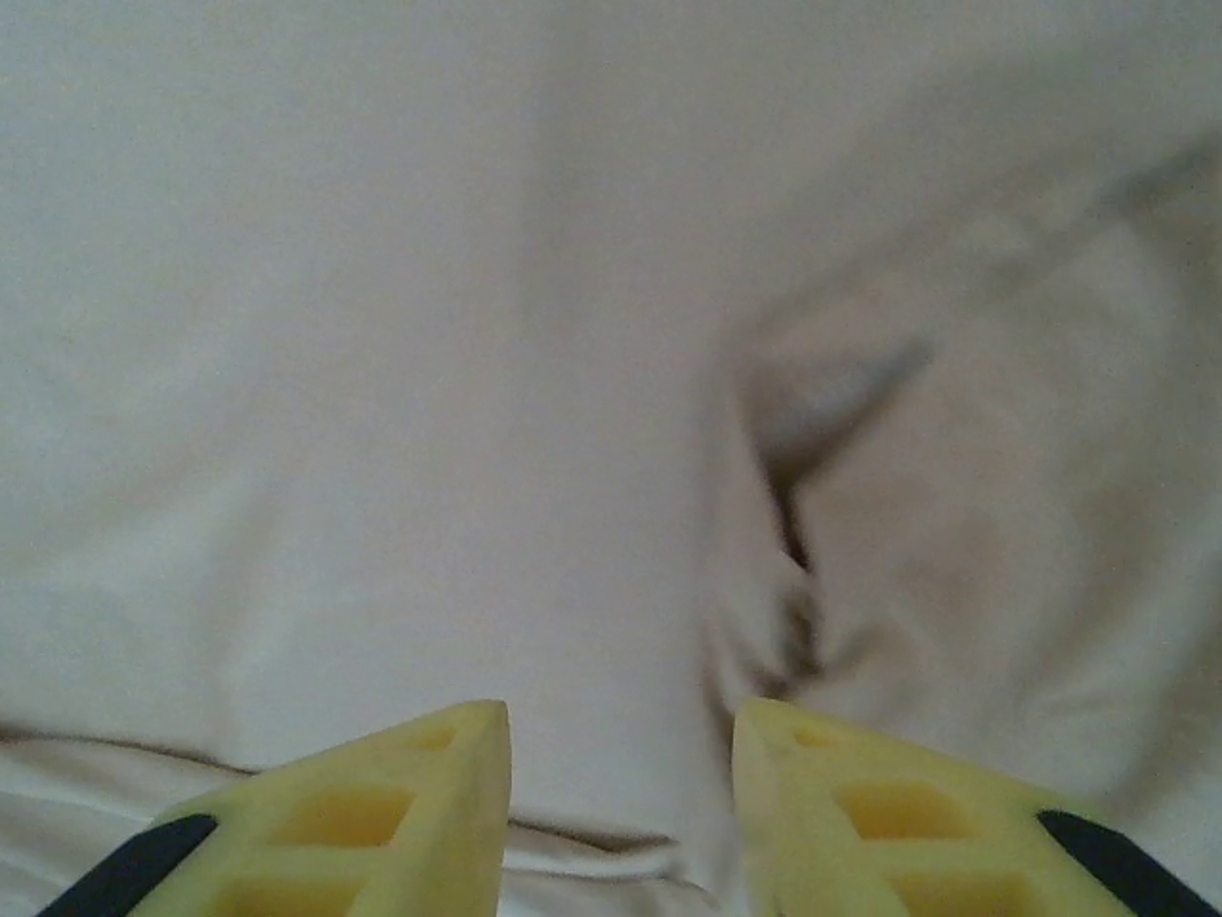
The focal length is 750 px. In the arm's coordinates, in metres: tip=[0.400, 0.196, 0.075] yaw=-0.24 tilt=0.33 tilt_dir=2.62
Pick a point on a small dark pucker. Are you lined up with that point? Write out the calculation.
Small dark pucker: at (793, 459)
Going straight down, the gripper lands at: (713, 539)
Gap right in the picture ≈ 0.013 m
Gap up in the picture ≈ 0.018 m
Picture right, in the arm's axes = (cos(yaw), sin(yaw)) = (cos(-0.24), sin(-0.24)) = (0.971, -0.238)
Picture up, in the arm's axes = (-sin(yaw), cos(yaw)) = (0.238, 0.971)
Move = gap right × picture right + gap up × picture up = 0.013 × (0.971, -0.238) + 0.018 × (0.238, 0.971) = (0.017, 0.014) m
New position = tip + move = (0.400, 0.196) + (0.017, 0.014) = (0.417, 0.210) m
Length of the move = √(0.017² + 0.014²) = 0.022 m
Lined up (within 0.02 m)? 0.022 ≥ 0.02, so no
